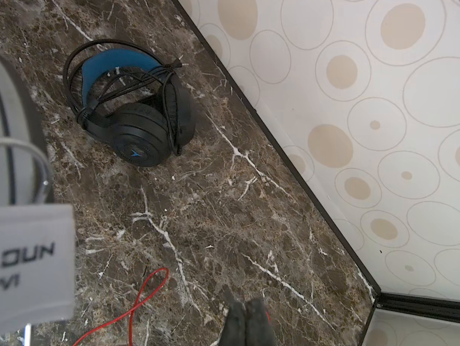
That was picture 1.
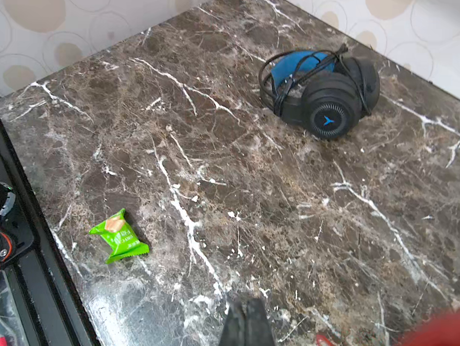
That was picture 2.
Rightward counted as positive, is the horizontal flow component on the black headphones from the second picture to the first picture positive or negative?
negative
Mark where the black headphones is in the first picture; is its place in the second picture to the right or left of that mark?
right
